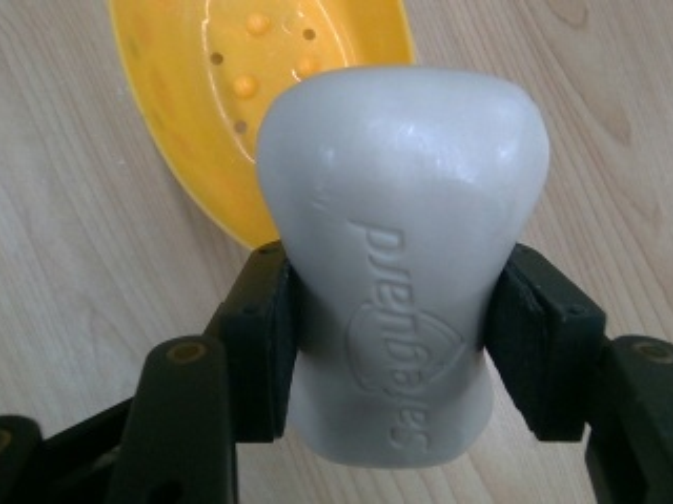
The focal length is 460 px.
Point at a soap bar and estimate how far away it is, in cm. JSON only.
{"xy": [402, 148], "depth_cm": 7.2}
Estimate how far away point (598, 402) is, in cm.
7.0
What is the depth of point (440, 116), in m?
0.074
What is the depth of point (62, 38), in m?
0.170
